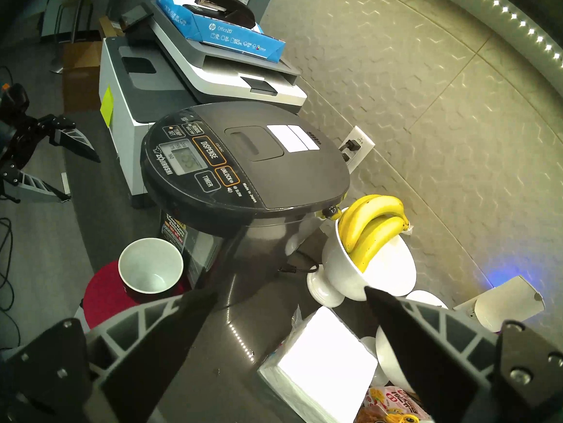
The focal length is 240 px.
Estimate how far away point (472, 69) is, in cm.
38.5
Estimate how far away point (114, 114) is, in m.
0.443
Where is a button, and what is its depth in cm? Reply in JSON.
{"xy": [207, 180], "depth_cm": 21.6}
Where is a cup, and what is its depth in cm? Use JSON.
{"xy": [151, 262], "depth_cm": 39.3}
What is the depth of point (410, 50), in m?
0.452
